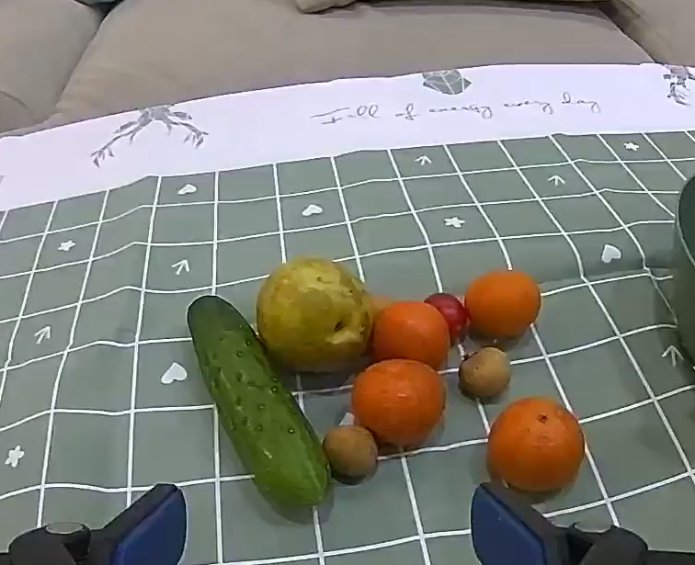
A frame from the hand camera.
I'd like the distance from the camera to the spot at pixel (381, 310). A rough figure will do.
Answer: ~14 inches
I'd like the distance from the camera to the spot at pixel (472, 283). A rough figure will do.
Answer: ~16 inches
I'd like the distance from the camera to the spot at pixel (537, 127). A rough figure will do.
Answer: ~23 inches
